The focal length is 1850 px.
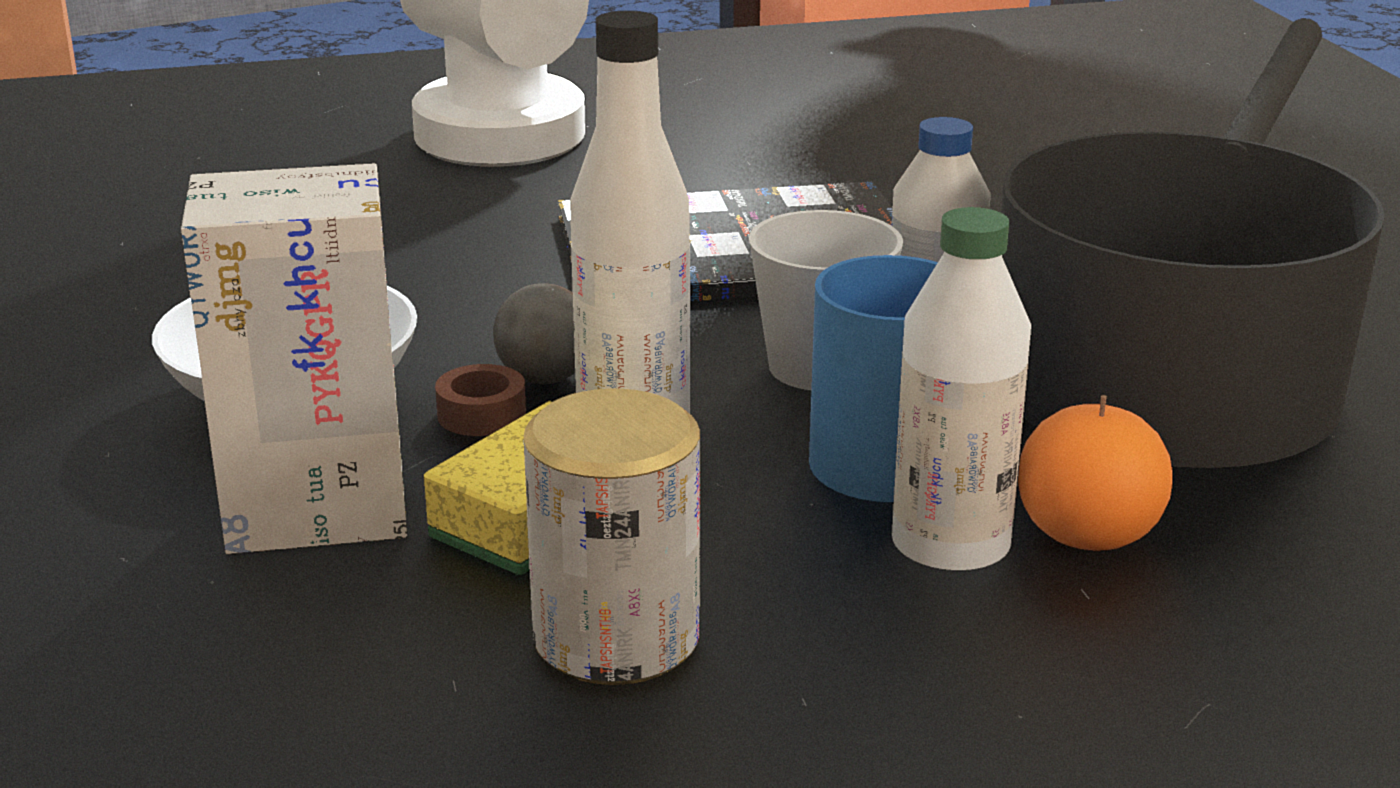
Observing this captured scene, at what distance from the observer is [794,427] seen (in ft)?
3.296

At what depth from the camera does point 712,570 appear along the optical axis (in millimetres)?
878

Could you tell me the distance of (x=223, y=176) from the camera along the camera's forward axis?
2.842 ft

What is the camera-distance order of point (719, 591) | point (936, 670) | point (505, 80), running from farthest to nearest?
point (505, 80) → point (719, 591) → point (936, 670)

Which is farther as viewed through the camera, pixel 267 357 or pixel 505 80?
pixel 505 80

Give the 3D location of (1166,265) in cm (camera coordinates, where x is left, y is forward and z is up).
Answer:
(-23.1, 91.6, 6.4)

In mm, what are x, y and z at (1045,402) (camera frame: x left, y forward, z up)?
(-186, 994, -5)

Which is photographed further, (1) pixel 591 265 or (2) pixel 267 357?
(1) pixel 591 265

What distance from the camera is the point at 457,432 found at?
39.27 inches

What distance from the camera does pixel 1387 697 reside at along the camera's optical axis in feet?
2.596

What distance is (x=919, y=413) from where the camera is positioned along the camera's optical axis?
0.852 metres

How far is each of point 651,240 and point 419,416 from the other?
191 millimetres

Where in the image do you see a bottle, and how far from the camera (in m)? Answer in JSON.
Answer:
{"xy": [630, 228], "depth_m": 0.901}

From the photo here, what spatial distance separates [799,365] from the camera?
40.80 inches

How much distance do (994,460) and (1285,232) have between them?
1.060 feet

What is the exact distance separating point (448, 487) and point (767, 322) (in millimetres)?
239

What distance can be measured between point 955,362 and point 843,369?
0.093m

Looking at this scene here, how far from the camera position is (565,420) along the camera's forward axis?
0.779m
